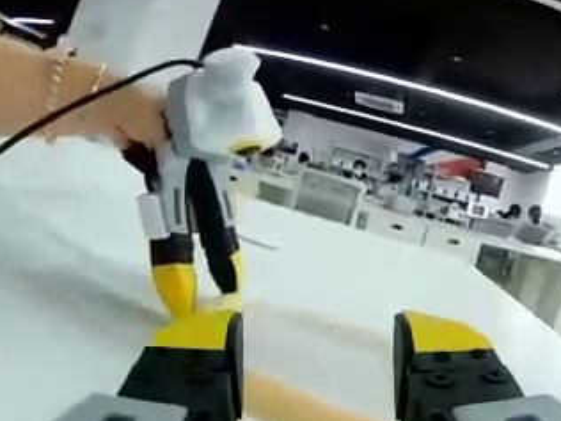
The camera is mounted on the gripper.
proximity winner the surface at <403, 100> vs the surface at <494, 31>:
the surface at <494, 31>
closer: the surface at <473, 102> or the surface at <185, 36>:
the surface at <185, 36>
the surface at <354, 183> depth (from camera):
239 cm
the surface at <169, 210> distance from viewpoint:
26 cm
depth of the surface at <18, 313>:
19 cm
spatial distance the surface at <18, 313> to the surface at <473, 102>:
544 cm
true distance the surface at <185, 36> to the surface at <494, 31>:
322 cm
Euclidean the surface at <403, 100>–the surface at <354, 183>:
307 cm
